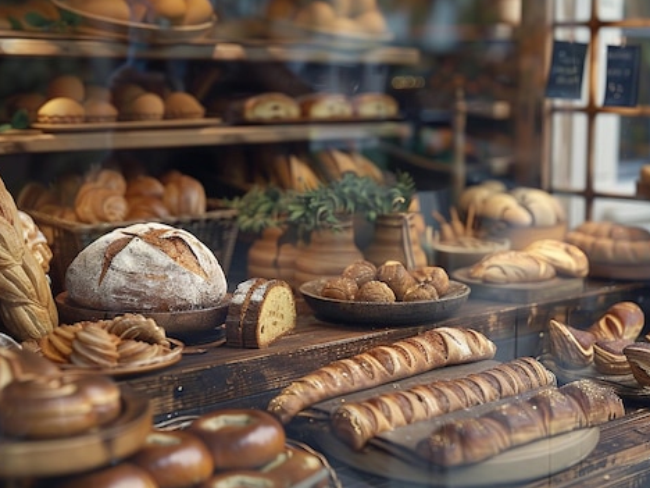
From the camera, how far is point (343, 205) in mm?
3291

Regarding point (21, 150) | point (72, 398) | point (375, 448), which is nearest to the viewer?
point (72, 398)

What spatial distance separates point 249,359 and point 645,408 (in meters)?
1.11

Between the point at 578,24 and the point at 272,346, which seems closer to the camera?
the point at 272,346

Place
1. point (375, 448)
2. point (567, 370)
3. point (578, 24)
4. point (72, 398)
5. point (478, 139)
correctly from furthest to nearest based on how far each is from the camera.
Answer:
point (478, 139) → point (578, 24) → point (567, 370) → point (375, 448) → point (72, 398)

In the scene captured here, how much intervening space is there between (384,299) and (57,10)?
78.4 inches

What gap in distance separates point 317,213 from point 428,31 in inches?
130

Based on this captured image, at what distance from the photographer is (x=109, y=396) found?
1806mm

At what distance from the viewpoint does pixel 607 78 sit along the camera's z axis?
4.37 m

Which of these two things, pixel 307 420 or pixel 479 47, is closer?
pixel 307 420

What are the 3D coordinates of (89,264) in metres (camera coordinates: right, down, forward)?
(-0.58, 0.05, 2.59)

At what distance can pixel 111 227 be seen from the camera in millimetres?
3416

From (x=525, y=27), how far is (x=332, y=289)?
2.57m

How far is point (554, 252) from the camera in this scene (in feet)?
11.5

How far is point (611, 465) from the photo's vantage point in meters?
2.45

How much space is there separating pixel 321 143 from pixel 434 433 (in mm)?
2817

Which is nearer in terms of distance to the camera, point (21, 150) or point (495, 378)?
point (495, 378)

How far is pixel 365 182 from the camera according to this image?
3388 mm

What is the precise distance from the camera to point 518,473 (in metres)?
2.25

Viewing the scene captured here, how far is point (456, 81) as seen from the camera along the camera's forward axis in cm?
603

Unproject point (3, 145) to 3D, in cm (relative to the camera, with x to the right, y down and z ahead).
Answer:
(-115, -35, 379)

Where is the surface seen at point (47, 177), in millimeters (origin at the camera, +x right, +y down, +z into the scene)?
(-1084, -261, 4128)

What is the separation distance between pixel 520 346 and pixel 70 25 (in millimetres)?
2134
